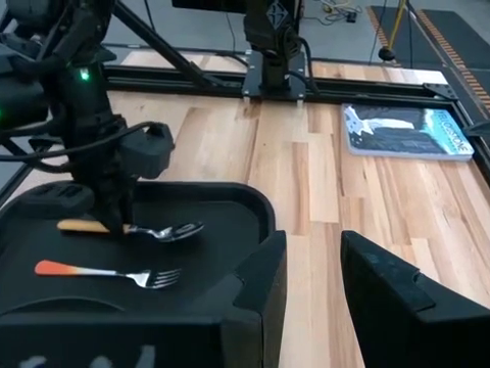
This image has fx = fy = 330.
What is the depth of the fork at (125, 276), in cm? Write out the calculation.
Physical size ≈ 16.4 cm
Opposite edges: (35, 270), (177, 280)
Apparent size = sqrt((177 - 35)^2 + (280 - 270)^2) = 142 px
Depth = focal length * physical size / apparent size = 330 * 16.4 / 142 = 38.1 cm
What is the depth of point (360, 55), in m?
2.876
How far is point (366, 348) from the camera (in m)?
0.082
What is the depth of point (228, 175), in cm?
51.6
